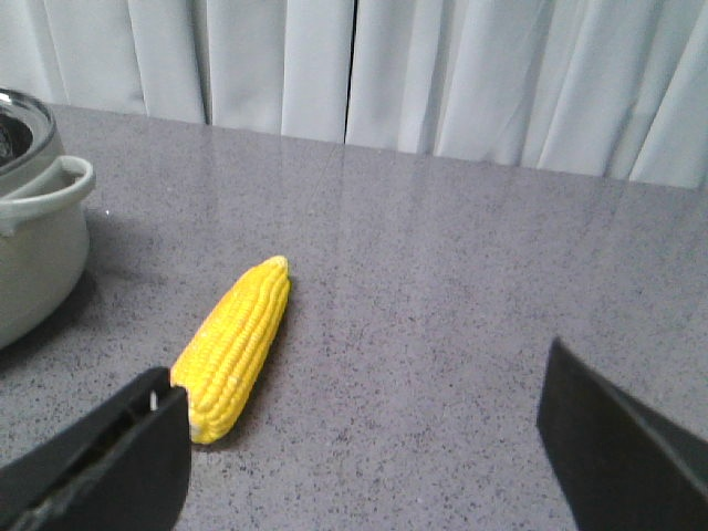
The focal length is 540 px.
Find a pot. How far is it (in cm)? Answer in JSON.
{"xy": [45, 183], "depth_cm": 35.2}
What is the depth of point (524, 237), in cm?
58.6
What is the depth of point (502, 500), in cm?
32.6
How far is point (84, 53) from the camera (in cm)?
74.7
